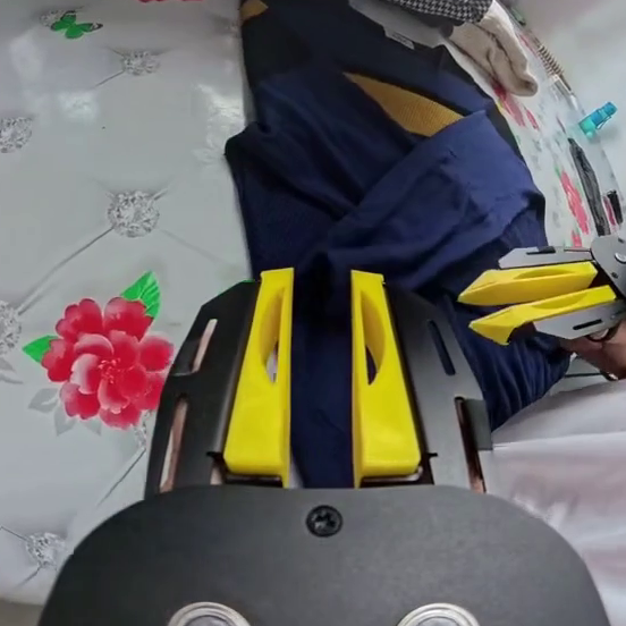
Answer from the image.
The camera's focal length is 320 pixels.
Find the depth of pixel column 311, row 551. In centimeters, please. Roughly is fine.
5

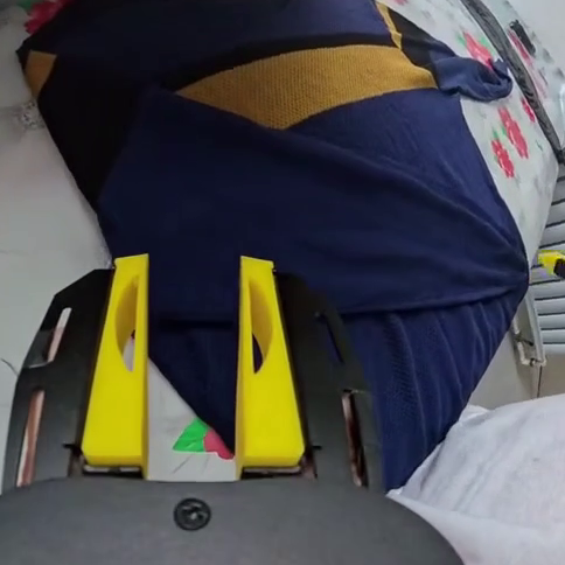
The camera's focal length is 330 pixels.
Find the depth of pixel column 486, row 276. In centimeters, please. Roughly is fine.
42

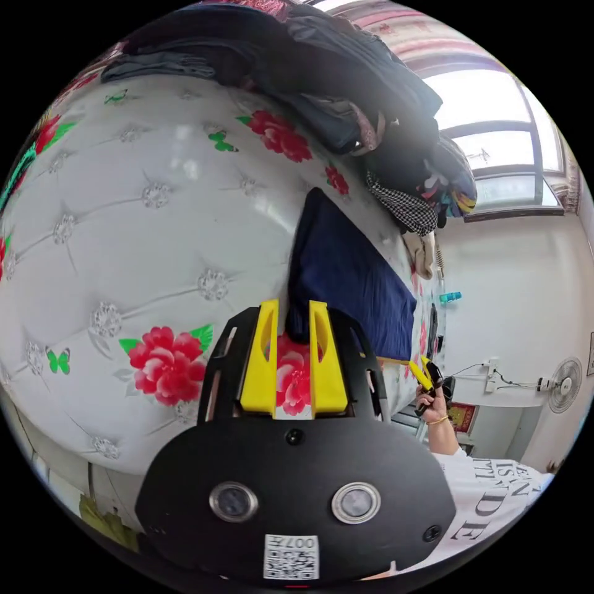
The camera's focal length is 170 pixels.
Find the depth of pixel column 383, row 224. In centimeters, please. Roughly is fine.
51

